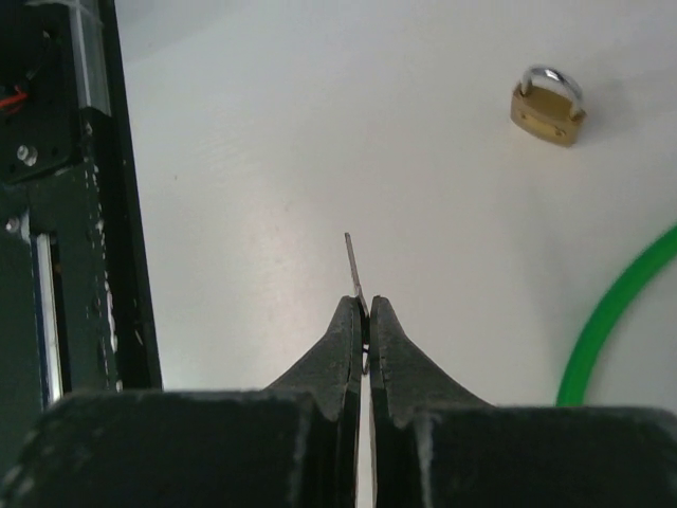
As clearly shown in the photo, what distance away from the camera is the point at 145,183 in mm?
326

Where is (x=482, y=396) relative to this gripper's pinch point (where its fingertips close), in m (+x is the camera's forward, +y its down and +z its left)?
(0.085, 0.058, -0.066)

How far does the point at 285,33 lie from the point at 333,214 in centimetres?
13.1

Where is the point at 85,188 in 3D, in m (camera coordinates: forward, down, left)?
(0.340, -0.047, 0.181)

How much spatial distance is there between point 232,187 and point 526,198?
0.182m

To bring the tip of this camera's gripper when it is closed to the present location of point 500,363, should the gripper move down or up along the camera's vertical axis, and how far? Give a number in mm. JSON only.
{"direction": "down", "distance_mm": 40}

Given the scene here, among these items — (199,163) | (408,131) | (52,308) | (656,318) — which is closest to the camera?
(656,318)

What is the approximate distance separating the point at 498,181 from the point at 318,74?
134 mm

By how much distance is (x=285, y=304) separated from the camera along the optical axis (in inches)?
10.98

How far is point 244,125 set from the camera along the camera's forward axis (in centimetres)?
30.6

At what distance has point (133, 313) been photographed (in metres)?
0.320

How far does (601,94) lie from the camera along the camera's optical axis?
234 millimetres

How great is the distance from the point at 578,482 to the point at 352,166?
256mm

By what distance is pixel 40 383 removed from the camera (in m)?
0.324

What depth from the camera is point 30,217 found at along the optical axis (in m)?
0.350

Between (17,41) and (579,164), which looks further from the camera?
(17,41)

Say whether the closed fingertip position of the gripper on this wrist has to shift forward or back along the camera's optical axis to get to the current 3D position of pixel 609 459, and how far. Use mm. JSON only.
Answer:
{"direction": "back", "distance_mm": 119}

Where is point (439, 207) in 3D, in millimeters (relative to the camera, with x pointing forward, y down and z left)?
(255, -26, -57)

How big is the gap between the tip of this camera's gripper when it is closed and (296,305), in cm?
13.2

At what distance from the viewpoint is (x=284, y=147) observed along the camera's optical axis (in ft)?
0.964

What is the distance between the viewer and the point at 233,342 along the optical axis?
0.287 m

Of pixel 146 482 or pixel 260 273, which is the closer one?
pixel 146 482

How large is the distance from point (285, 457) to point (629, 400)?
0.238 m

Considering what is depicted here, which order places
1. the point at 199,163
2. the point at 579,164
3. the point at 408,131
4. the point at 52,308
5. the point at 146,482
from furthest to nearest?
the point at 52,308 → the point at 199,163 → the point at 408,131 → the point at 579,164 → the point at 146,482

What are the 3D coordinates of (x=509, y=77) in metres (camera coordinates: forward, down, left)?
(0.252, -0.100, -0.097)

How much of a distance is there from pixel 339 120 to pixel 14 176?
0.251 metres
